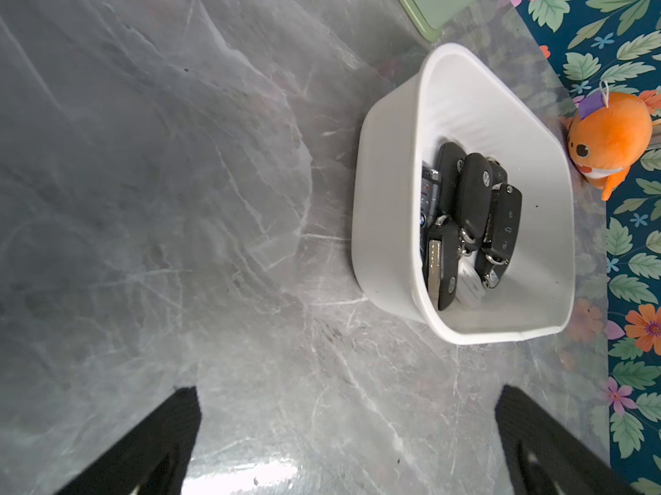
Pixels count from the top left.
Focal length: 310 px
Horizontal alignment with the black car key at (x=450, y=158) requires moving which way, left or right?
Right.
What's the distance to the black car key at (x=450, y=158) from the camera position (inches)?
10.3 inches.
How far to the side of the end effector does the white storage box at (x=454, y=102) lie (inches)?
Right by 2.9 inches.
